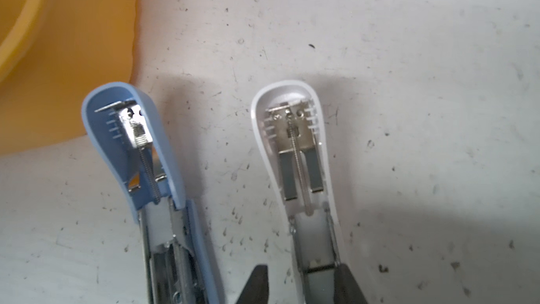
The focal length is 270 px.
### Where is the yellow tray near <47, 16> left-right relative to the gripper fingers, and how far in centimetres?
Left by 9.4 centimeters

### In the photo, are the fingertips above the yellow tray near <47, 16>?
No

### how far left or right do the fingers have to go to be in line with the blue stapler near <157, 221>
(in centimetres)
Left by 6.3 centimeters

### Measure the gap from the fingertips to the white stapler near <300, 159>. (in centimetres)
4.1 centimeters

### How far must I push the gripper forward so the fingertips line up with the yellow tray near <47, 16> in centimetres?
4.6 centimeters

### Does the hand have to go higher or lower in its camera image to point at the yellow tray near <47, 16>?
Up

